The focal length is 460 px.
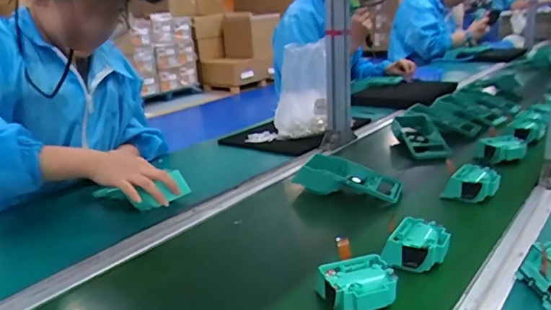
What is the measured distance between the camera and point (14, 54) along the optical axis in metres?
0.828

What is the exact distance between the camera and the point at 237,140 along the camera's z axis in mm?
1165

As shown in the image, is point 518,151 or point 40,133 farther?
point 518,151

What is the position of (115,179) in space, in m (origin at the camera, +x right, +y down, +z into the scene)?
(-0.251, 0.039, 0.727)

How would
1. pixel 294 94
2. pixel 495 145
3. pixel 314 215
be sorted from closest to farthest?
1. pixel 314 215
2. pixel 495 145
3. pixel 294 94

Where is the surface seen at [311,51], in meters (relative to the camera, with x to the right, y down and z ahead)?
(0.086, -0.250, 1.123)

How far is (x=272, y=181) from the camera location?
92.0cm

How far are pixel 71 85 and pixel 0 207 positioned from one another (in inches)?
10.26

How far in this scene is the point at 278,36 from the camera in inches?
73.32

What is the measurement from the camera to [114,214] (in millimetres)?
796

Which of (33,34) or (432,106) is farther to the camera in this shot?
(432,106)

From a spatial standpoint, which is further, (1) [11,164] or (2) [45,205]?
(2) [45,205]

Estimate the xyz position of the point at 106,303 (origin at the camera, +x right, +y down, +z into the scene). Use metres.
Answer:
(-0.274, 0.240, 0.753)

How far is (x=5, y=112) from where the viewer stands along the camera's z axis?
0.766 m

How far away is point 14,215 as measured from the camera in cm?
83.7

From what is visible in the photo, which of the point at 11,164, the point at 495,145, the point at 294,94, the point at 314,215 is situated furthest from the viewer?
the point at 294,94

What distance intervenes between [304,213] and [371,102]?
2.714ft

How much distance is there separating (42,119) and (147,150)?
249 millimetres

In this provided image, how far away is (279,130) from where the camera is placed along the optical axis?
1.183m

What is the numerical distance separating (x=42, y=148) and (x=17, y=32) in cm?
29.2

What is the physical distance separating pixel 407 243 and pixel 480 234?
0.489 meters

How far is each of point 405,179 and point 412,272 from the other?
456 mm

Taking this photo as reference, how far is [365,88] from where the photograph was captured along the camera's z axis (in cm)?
153.3
